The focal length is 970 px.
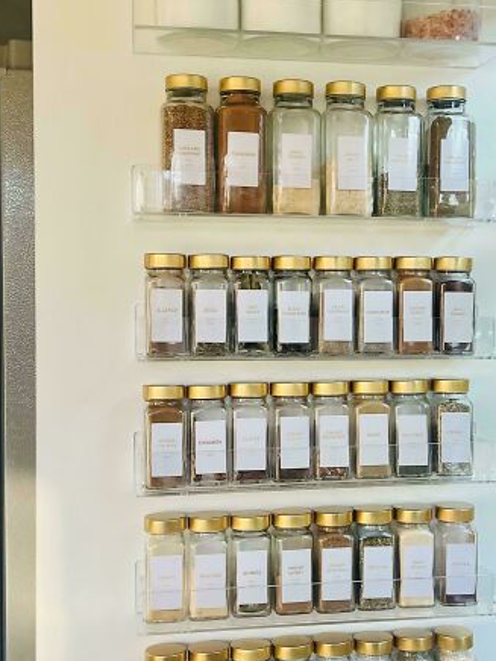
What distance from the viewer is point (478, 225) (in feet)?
4.65

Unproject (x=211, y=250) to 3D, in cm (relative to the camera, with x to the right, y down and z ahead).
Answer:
(-5, -11, 136)

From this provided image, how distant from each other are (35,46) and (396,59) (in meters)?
0.50

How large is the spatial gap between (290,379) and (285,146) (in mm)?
325

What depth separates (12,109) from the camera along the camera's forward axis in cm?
146

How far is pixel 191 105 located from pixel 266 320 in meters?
0.30

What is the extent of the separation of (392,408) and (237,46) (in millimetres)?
538

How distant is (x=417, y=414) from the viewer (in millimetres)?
1323

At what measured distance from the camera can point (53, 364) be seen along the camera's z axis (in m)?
1.35

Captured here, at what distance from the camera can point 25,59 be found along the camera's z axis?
1.49 meters

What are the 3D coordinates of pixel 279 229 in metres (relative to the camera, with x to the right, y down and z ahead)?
(0.05, -0.14, 1.38)

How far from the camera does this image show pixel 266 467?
1.31 meters

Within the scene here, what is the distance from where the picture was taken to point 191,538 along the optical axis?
1.32 m

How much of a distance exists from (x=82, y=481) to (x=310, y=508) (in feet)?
1.05

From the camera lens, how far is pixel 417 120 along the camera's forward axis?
1323mm

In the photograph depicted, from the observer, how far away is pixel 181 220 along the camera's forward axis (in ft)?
4.45

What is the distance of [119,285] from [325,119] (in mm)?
366

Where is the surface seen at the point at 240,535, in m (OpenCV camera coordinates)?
(-0.01, 0.28, 1.32)
